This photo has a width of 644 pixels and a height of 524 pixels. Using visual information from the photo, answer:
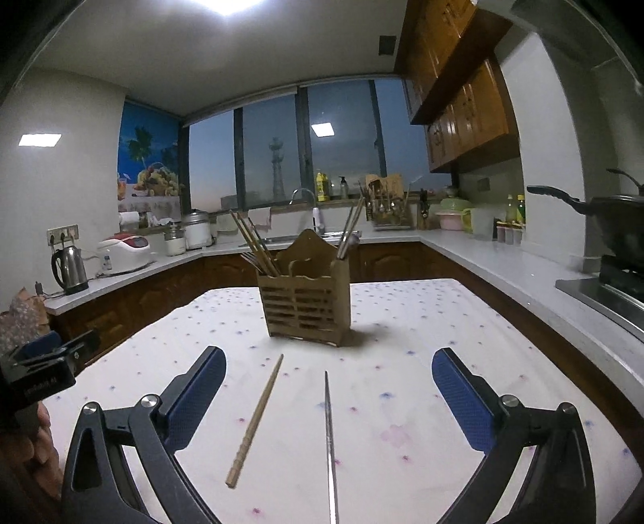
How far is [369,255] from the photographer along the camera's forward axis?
140.5cm

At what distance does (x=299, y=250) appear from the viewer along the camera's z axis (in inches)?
17.61

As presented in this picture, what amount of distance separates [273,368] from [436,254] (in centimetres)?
93.4

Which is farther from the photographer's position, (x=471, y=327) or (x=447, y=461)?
(x=471, y=327)

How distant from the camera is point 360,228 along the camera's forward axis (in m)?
1.862

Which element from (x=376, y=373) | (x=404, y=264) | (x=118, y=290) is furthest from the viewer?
(x=404, y=264)

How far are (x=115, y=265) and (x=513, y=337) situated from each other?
1607mm

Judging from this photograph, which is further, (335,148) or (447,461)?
(335,148)

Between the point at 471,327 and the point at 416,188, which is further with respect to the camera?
the point at 416,188

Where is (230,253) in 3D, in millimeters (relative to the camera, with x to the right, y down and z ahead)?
(-629, -149, 1529)

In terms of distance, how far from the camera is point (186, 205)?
221.1 cm

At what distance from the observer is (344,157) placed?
1.966 meters

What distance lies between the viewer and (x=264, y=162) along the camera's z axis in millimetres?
2067

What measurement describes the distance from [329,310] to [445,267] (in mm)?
712

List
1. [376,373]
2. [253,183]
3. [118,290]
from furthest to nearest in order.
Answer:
[253,183], [118,290], [376,373]

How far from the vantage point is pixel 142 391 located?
260 millimetres

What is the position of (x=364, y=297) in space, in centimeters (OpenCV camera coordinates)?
(9.0, 5.1, 60.4)

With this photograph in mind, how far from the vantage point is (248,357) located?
1.212ft

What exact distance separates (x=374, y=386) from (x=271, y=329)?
8.96 inches

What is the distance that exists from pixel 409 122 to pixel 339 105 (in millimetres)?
643

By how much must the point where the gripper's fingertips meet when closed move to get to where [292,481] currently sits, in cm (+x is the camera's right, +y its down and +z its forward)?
(-3.1, 13.9, 2.8)

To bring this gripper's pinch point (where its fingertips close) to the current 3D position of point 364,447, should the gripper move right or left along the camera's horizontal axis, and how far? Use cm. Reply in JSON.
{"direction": "right", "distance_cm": 3.4}

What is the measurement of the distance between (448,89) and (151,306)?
2.033 meters

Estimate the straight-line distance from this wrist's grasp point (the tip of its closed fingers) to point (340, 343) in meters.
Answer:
0.274

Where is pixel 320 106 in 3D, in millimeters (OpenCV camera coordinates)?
(-59, -1554, 1879)

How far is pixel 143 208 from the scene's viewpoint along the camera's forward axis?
163.5 centimetres

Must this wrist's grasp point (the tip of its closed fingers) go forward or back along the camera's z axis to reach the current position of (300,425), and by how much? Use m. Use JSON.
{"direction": "forward", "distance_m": 0.099}
